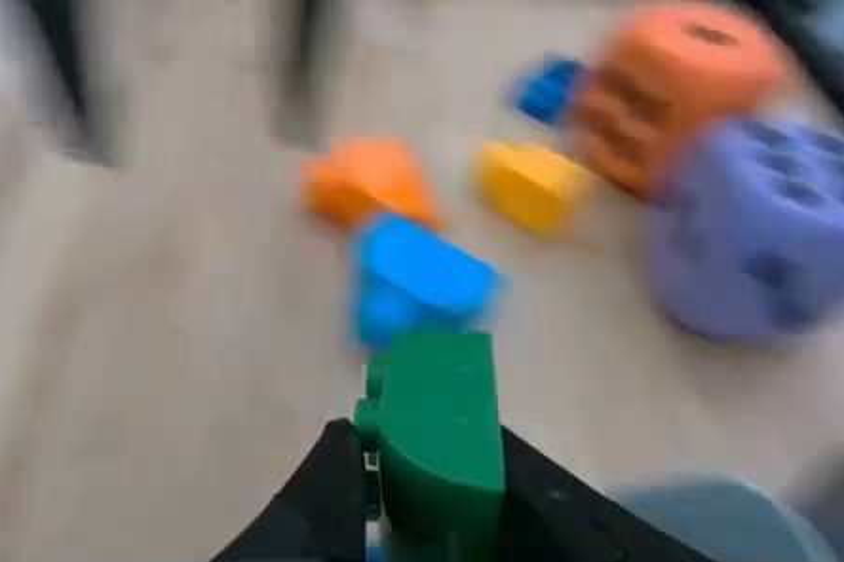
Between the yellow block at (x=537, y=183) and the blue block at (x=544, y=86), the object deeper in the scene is the blue block.
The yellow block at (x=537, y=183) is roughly 5.6 cm across.
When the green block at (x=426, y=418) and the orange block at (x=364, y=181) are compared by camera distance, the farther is the orange block.
